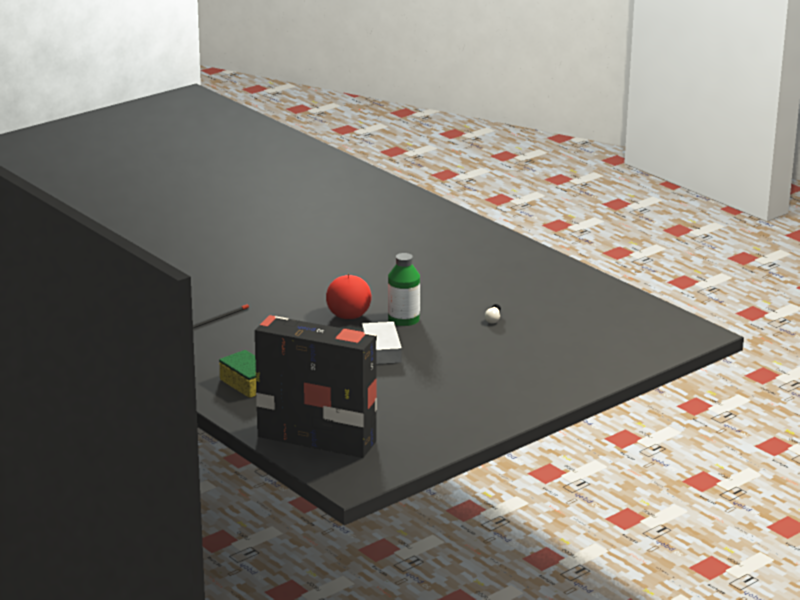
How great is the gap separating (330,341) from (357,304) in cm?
46.9

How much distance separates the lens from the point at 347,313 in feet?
11.680

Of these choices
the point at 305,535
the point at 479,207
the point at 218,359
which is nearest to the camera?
the point at 218,359

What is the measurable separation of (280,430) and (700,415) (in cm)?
158.6

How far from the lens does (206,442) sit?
438.1cm

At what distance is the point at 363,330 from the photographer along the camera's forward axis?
3507mm

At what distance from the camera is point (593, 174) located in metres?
5.795

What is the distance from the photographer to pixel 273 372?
3.144 meters

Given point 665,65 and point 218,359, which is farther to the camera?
point 665,65

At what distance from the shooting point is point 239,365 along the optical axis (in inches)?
131.71

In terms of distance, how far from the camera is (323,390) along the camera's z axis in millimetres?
3123

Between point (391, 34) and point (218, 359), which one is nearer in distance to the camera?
point (218, 359)

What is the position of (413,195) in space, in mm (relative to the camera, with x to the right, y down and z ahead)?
(28, -218, 4113)

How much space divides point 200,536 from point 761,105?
2.991m

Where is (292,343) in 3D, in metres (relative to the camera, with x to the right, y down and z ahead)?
(-0.169, 0.068, 3.108)

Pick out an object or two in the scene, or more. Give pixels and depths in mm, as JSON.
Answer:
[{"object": "box", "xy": [316, 385], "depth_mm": 3124}, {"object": "bottle", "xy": [404, 292], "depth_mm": 3541}]

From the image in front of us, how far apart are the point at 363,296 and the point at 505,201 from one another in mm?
2102

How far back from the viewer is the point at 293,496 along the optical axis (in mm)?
4181
